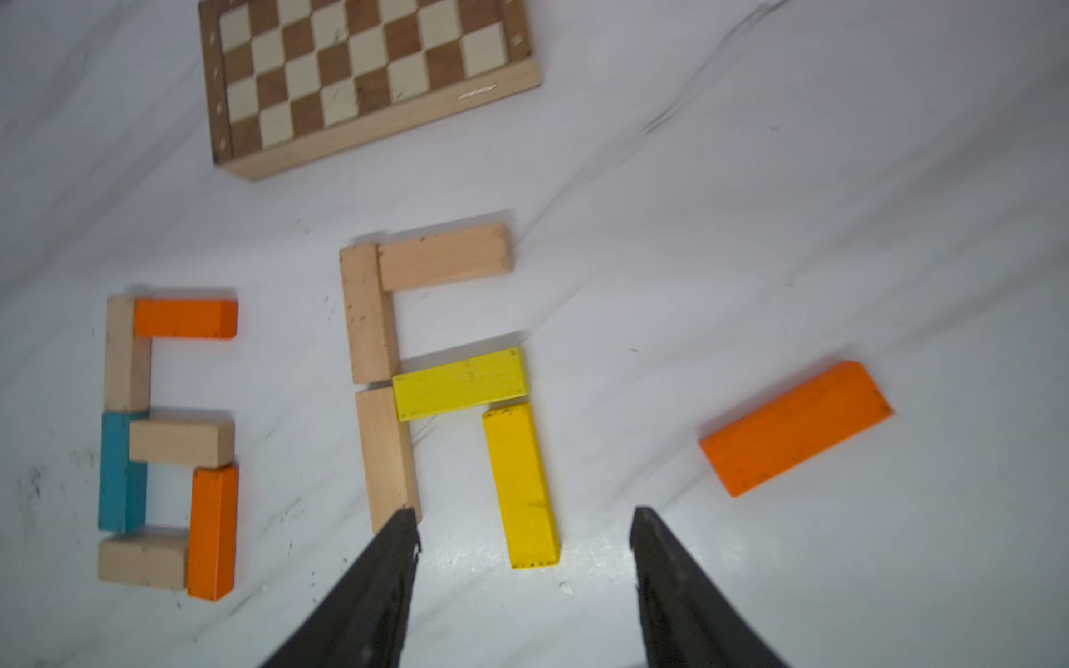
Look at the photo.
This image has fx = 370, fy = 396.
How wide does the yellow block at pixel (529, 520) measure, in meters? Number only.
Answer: 0.031
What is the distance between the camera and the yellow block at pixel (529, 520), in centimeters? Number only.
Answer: 23.0
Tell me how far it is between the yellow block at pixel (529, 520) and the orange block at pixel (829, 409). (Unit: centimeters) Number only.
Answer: 17.6
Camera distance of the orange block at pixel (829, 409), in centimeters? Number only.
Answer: 19.5
